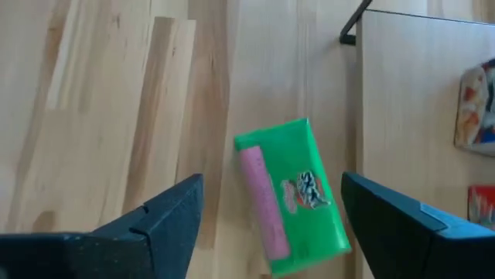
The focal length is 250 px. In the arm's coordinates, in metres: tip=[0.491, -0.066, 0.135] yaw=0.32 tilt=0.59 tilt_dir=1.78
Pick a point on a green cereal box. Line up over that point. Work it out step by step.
Green cereal box: pixel (292, 196)
Going straight down, the gripper lands at: (265, 186)
Offset right in the image: about 0.015 m
Offset up in the image: about -0.005 m
Image right, in the arm's axes = (cos(yaw), sin(yaw)) = (cos(0.32), sin(0.32)) = (0.949, 0.315)
Image up, in the arm's axes = (-sin(yaw), cos(yaw)) = (-0.315, 0.949)
Move = offset right * image right + offset up * image up = 0.015 * (0.949, 0.315) + (-0.005) * (-0.315, 0.949) = (0.016, 0.000) m
Goal = tip + move = (0.491, -0.066) + (0.016, 0.000) = (0.507, -0.066) m
Distance to move = sqrt(0.016^2 + 0.000^2) = 0.016 m
Already lined up (within 0.02 m)? 0.016 < 0.02, so yes
